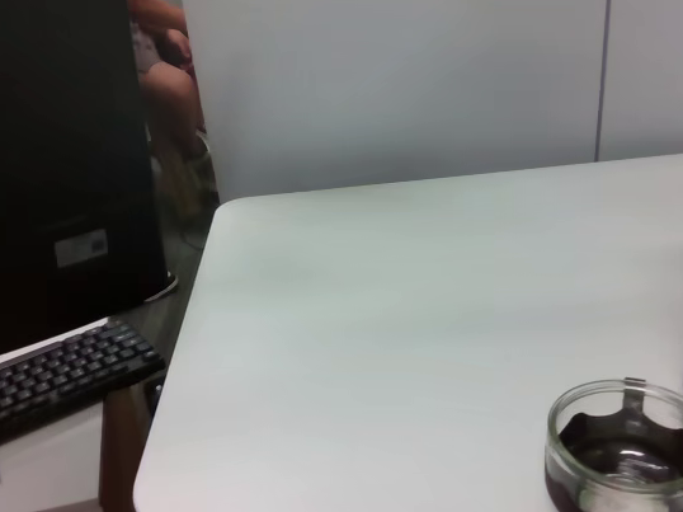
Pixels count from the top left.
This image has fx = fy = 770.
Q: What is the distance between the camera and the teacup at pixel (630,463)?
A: Roughly 0.386 m.
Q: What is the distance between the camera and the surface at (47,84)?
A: Roughly 0.640 m.
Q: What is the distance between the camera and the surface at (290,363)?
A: Roughly 0.499 m.
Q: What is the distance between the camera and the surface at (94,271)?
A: Roughly 0.752 m.
